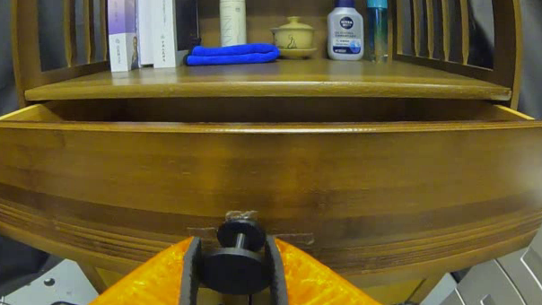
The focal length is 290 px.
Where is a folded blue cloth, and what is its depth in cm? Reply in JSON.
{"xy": [232, 55], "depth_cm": 41.9}
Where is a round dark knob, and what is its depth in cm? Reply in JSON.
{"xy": [237, 263], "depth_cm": 11.7}
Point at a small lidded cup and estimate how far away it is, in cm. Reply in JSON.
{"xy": [295, 37], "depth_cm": 46.7}
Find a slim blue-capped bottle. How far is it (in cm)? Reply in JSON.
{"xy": [377, 25], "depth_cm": 44.6}
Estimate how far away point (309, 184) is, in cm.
14.3
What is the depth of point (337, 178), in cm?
14.0
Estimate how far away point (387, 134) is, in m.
0.131
